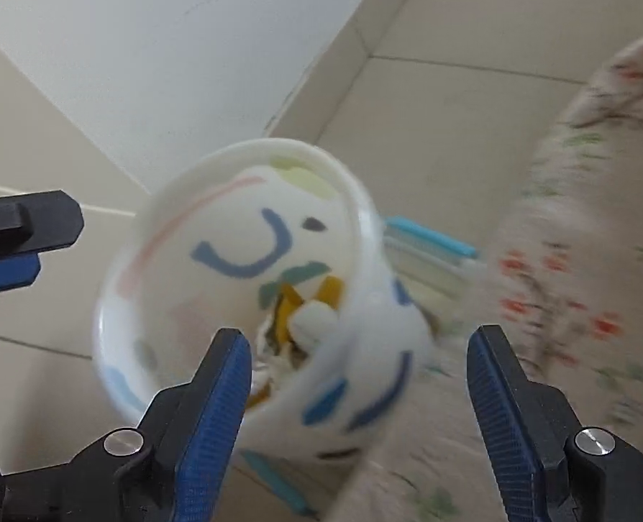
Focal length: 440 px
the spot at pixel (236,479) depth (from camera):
55.7 cm
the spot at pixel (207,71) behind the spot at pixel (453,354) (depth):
35.2 cm
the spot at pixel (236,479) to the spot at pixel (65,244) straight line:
47.3 cm
